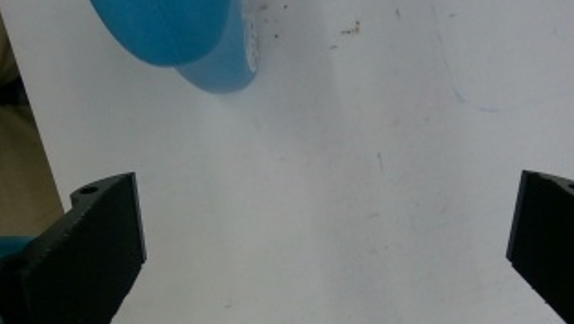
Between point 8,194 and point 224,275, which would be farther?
point 8,194

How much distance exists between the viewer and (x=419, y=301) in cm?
30.4

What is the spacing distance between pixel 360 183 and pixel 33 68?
0.253 m

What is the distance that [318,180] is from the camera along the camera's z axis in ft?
0.967

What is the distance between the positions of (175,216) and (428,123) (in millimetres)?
199

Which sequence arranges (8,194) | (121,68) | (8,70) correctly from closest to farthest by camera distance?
(121,68)
(8,194)
(8,70)

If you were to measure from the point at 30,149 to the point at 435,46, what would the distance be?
41.4cm

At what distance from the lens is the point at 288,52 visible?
0.939 feet

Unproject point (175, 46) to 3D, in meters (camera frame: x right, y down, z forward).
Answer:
(-0.038, -0.039, 0.135)

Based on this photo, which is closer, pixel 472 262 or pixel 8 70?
pixel 472 262

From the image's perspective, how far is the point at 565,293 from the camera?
0.082 meters

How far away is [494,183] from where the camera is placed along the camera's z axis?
0.296 meters

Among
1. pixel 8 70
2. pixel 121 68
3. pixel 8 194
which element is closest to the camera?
pixel 121 68

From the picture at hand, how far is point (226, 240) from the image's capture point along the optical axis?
29.8cm

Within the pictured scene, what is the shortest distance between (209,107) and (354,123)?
0.347ft

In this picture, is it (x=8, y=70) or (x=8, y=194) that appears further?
(x=8, y=70)

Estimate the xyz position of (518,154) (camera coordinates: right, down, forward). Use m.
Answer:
(0.170, -0.005, 0.294)

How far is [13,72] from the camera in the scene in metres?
0.484

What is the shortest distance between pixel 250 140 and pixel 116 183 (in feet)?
0.672

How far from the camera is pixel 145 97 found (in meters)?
0.288

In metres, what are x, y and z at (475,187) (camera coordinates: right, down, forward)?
(0.140, 0.019, 0.296)

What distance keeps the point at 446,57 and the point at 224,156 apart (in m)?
0.176

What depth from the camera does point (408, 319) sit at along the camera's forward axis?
30.5cm
